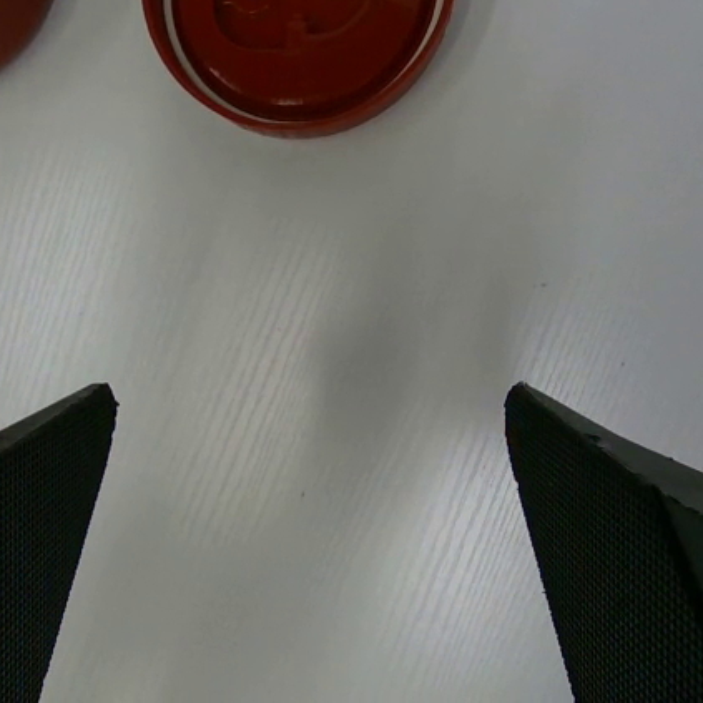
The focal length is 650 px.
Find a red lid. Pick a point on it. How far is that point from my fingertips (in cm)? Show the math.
Where the fingertips would meet: pixel (304, 398), depth: about 14.9 cm
Red lid: pixel (296, 17), depth: about 24.4 cm
Forward = object depth - fingertip depth = 24.4 - 14.9 = 9.5 cm
Right of the fingertips: about -0.5 cm
Down from the fingertips: about -13.0 cm
Total distance = sqrt(forward^2 + right^2 + down^2) = sqrt(9.5^2 + (-0.5)^2 + (-13.0)^2) = 16.1 cm
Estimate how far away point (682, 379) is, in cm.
23.3
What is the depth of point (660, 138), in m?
0.232
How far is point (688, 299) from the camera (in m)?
0.231
